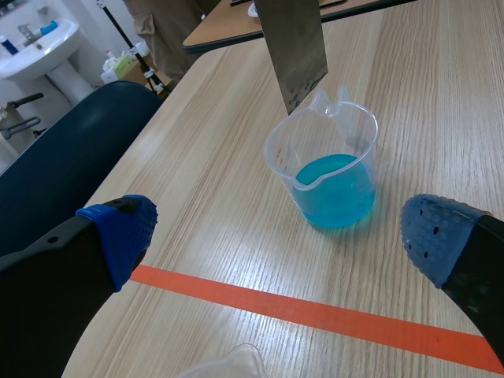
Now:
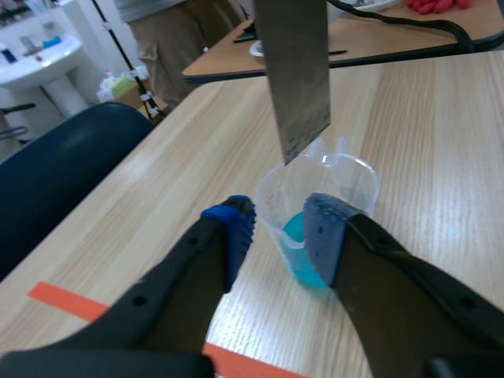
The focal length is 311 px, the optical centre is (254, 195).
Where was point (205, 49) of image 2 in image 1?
[202, 16]
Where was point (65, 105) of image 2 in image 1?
[72, 91]
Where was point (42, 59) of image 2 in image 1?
[42, 47]
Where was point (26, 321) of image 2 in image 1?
hidden
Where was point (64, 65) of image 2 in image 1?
[64, 51]
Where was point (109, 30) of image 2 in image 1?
[104, 8]
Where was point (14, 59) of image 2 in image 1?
[15, 50]
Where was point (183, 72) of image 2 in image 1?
[184, 43]
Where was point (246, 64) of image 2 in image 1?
[245, 27]
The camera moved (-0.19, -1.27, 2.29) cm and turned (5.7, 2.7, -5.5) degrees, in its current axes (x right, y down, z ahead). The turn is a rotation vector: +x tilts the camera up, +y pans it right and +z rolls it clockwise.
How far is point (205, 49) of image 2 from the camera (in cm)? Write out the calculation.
In image 1: (202, 16)
Lens distortion: small
Without the rotation = (202, 16) rotated by (-5.7, -2.7, 5.5) degrees = (205, 49)
Parallax in x = 205 − 205 = 0 px, too small to triangulate
Estimated depth ≈ 113.6 cm
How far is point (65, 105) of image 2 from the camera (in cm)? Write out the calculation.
In image 1: (72, 91)
Lens distortion: small
Without the rotation = (72, 91) rotated by (-5.7, -2.7, 5.5) degrees = (67, 105)
Parallax in x = 67 − 65 = 2 px, too small to triangulate
Estimated depth ≈ 212.1 cm
